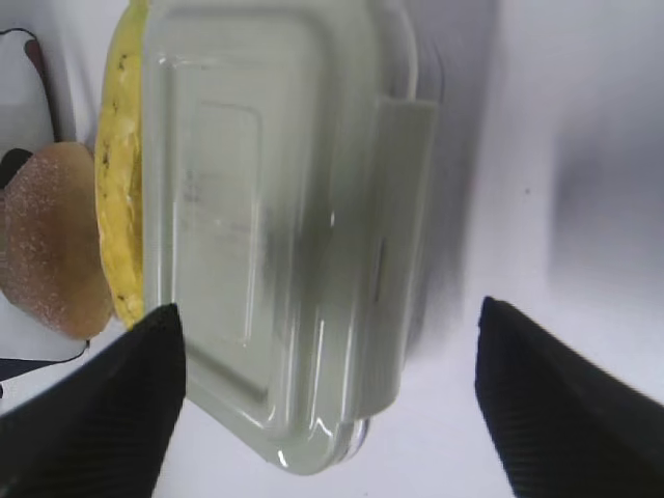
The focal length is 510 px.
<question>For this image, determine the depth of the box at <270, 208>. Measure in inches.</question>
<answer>It's roughly 5.5 in from the lens.</answer>
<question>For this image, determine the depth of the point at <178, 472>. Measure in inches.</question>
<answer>It's roughly 12.5 in from the lens.</answer>
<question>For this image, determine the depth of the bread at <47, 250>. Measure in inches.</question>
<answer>It's roughly 10.9 in from the lens.</answer>
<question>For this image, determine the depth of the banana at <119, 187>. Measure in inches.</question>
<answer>It's roughly 9.5 in from the lens.</answer>
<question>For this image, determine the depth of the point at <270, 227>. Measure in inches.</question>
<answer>It's roughly 5.5 in from the lens.</answer>
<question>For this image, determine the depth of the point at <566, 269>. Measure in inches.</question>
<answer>It's roughly 5.9 in from the lens.</answer>
